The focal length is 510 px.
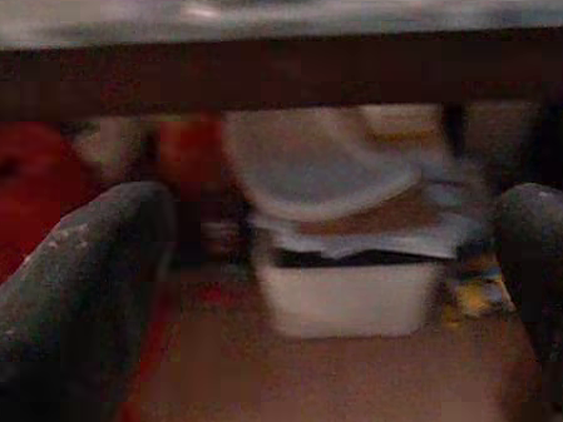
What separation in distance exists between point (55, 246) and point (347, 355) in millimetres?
889

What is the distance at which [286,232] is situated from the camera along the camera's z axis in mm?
792

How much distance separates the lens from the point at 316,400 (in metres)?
0.861

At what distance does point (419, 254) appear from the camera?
31.81 inches

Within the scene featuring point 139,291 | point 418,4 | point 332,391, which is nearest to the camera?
point 139,291

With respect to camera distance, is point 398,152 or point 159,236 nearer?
point 159,236

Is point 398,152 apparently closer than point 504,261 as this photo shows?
No

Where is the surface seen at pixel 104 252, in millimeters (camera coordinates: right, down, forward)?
(-25, 6, 73)

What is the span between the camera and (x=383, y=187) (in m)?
0.861

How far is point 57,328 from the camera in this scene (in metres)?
0.065

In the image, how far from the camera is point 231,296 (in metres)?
0.977

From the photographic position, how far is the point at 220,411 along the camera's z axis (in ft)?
2.801

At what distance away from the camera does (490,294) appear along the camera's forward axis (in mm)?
861

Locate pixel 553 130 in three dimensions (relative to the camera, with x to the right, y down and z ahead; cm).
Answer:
(50.0, -14.7, 90.4)

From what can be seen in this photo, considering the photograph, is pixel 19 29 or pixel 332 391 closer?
pixel 19 29

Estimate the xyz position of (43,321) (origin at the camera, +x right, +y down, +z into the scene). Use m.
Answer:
(-0.029, 0.013, 0.064)

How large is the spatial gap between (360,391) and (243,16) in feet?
2.278

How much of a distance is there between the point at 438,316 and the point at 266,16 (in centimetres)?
76.7

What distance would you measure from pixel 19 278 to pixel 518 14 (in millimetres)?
388

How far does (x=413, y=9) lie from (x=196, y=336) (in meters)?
0.725

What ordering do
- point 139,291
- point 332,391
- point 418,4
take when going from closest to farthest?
point 139,291 < point 418,4 < point 332,391

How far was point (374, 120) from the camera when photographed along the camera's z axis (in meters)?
0.926
